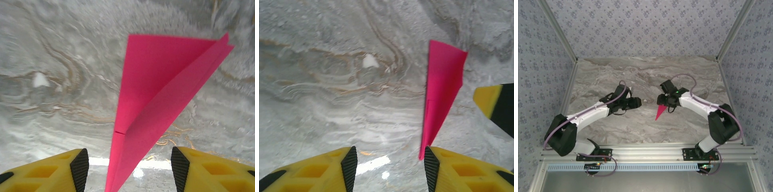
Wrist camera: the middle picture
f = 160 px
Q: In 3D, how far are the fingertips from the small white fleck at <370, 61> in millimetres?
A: Roughly 132 millimeters.
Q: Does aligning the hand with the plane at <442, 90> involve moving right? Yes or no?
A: Yes.
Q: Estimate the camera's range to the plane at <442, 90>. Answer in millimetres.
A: Roughly 267 millimeters.
